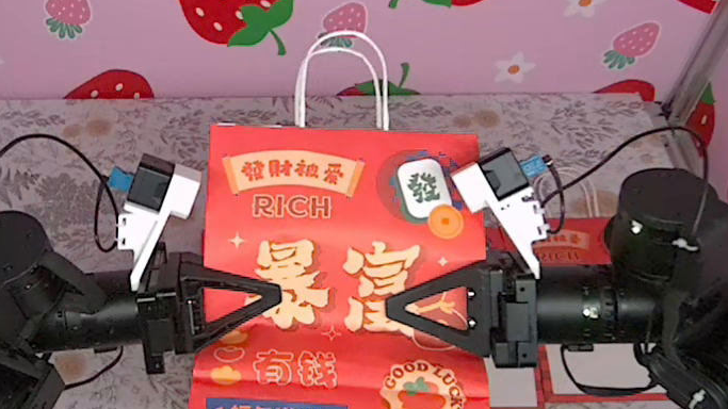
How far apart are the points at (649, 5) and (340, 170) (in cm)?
78.6
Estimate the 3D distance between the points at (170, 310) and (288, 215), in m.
0.114
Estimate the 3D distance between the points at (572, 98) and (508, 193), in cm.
79.6
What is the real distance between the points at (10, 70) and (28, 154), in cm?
14.4
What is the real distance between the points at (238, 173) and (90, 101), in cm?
71.9
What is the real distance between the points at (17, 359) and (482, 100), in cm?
92.4
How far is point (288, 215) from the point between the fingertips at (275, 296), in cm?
6.4
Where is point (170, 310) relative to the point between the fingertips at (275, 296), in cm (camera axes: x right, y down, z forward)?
-7.4, 0.2, -5.4
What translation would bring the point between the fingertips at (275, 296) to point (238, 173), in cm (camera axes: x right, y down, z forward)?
-2.8, -9.4, 0.1
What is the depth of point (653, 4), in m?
1.139
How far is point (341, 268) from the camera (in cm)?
58.2
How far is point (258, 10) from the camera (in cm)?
114.2
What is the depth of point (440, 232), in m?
0.577
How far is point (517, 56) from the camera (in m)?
1.213
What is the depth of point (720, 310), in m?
0.519
